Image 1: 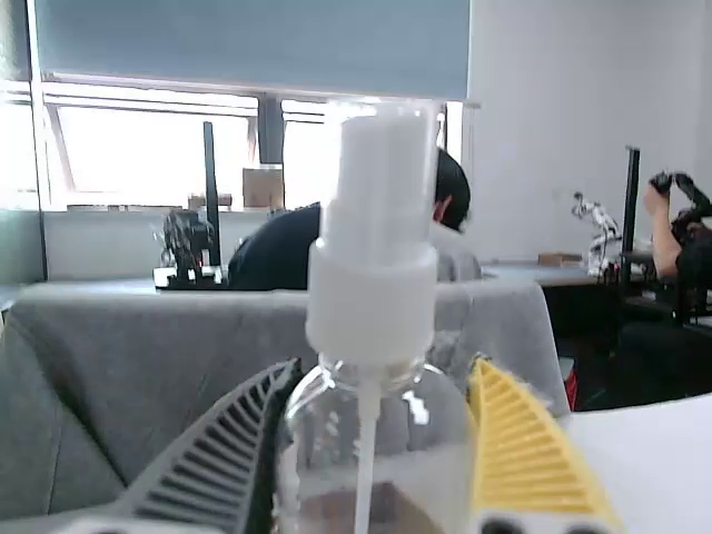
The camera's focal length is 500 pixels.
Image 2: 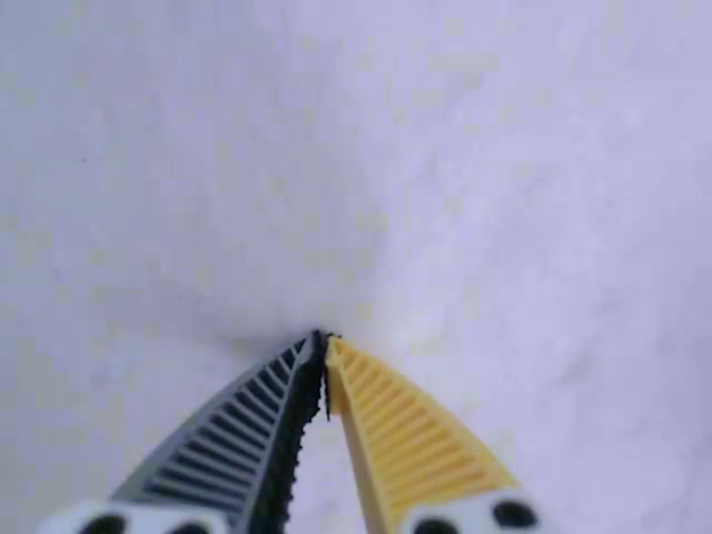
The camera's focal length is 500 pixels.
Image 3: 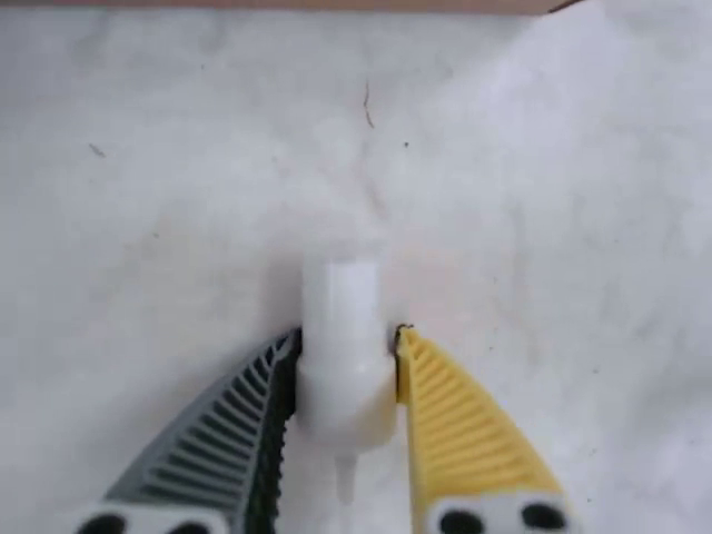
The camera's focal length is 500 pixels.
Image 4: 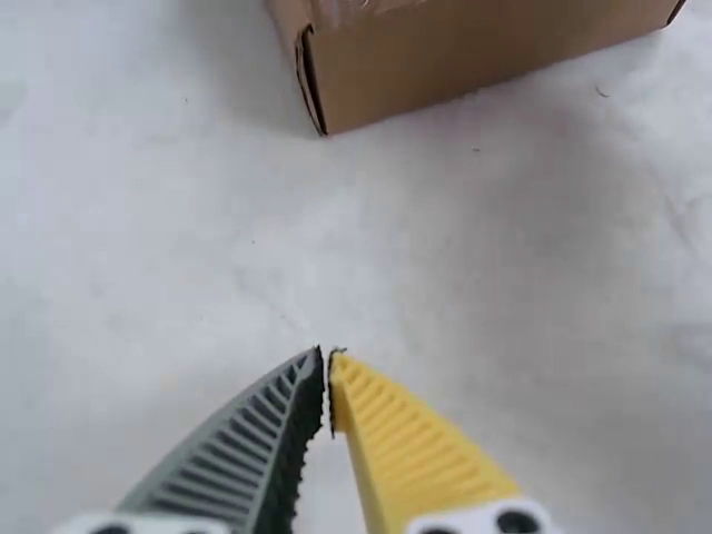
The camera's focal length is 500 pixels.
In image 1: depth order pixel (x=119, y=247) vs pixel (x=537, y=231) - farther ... Pixel (x=537, y=231).
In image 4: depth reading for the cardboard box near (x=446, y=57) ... 0.6 feet.
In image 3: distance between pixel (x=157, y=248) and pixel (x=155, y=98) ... 0.1 feet.
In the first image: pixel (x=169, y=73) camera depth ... 7.4 feet.
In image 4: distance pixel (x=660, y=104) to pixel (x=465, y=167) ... 0.3 feet.
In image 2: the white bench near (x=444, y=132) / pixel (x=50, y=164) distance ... 0.3 feet.
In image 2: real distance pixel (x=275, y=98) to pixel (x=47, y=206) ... 0.2 feet.
